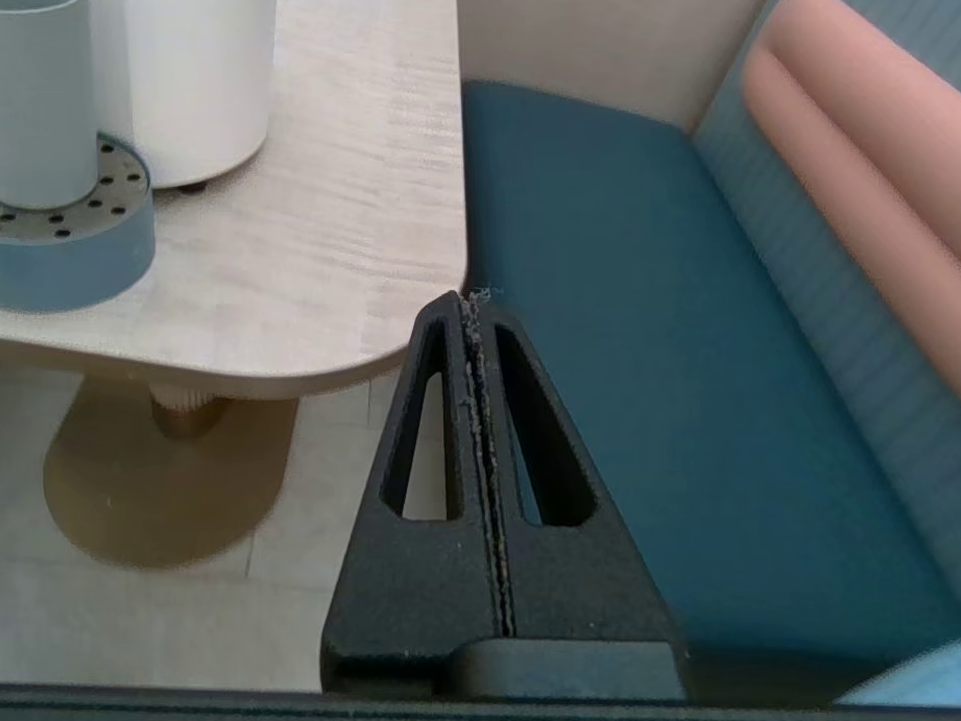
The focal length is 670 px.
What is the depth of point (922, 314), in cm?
80.0
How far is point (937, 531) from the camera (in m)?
0.779
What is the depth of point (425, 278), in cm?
45.3
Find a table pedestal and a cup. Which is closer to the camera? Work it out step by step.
Table pedestal: at (165, 458), depth ≈ 116.4 cm
Cup: at (3, 18), depth ≈ 29.4 cm
Compare the depths: 29.4 < 116.4
Closer to the camera: cup
